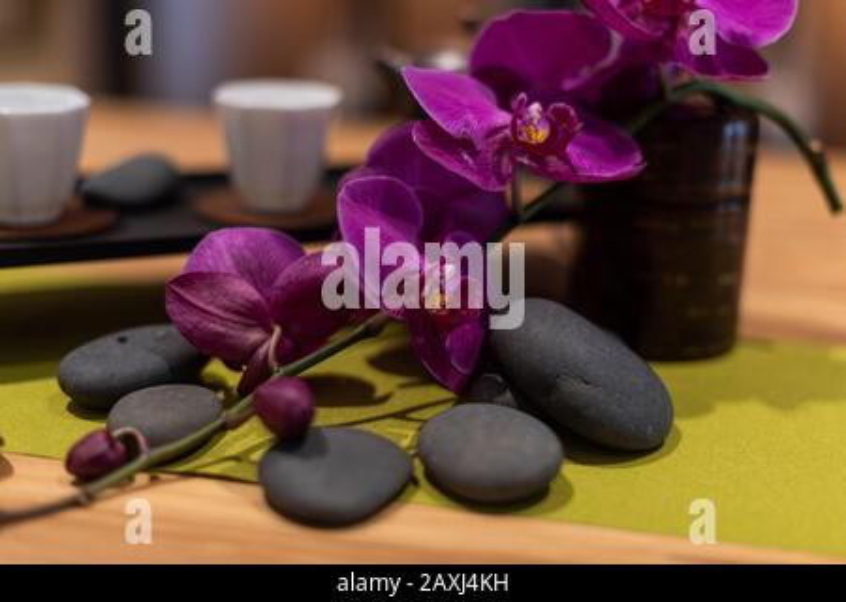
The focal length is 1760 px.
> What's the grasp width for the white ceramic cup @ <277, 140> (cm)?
My estimate is 6.5 cm.
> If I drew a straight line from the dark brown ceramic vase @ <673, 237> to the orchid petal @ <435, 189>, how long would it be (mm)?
~122 mm
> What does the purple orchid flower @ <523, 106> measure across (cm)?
Something like 8.8 cm.
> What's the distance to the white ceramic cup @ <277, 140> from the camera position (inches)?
The camera is 34.0 in from the white ceramic cup @ <277, 140>.
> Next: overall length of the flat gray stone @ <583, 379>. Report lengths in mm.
close to 79 mm
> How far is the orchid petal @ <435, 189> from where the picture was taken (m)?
0.752 m or so.
